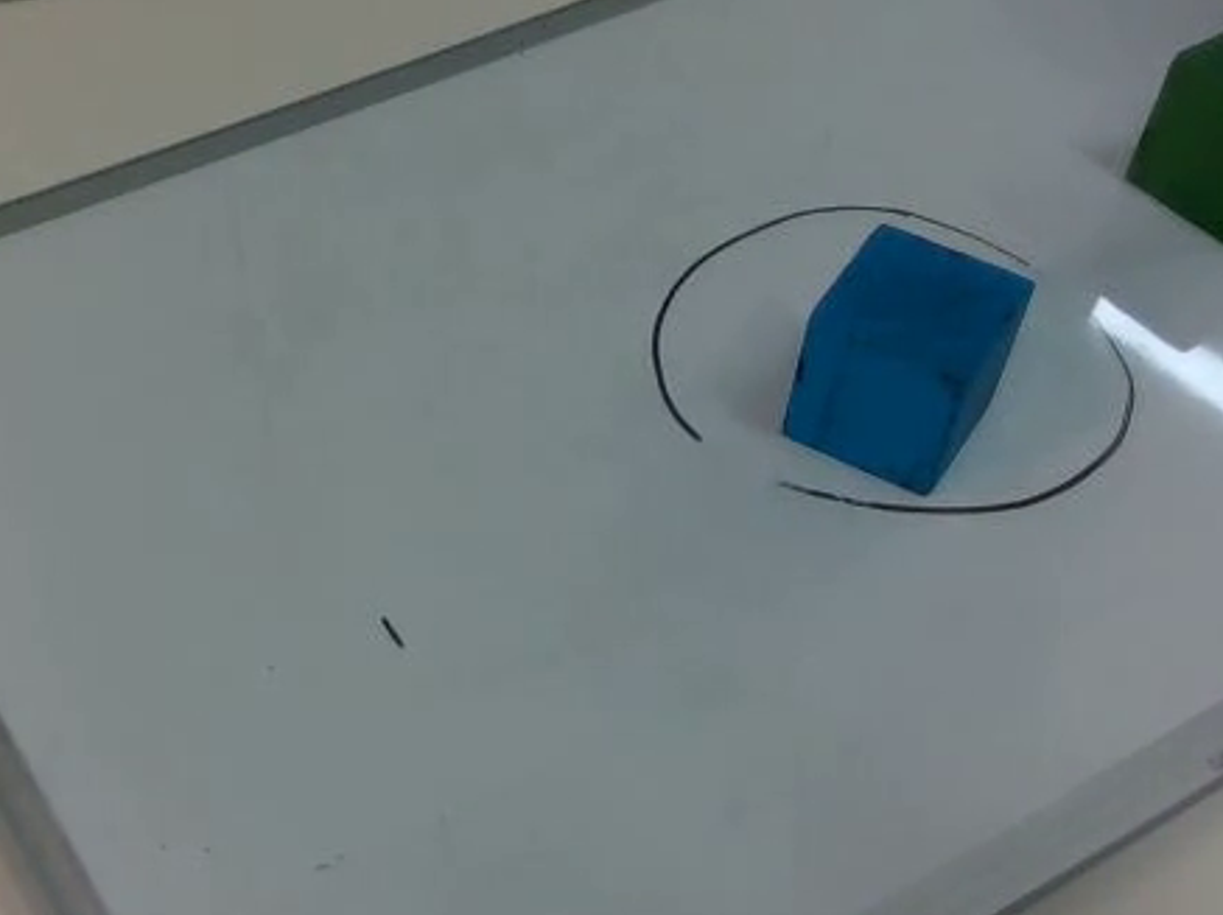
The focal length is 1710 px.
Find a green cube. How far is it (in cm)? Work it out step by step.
Position in the image: (1216, 132)
Endpoints: (1204, 40), (1204, 230)
Span in pixels = 230 − 40 = 190 px
True span ≈ 6.2 cm
Distance = focal length × true span / span in pixels = 1710 × 6.2 / 190 = 55.8 cm
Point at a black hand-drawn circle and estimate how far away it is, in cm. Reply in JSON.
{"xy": [670, 356], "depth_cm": 55.7}
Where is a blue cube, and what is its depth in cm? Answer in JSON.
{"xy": [908, 356], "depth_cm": 48.5}
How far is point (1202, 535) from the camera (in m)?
0.505
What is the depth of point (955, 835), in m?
0.441
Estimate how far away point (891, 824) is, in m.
0.444
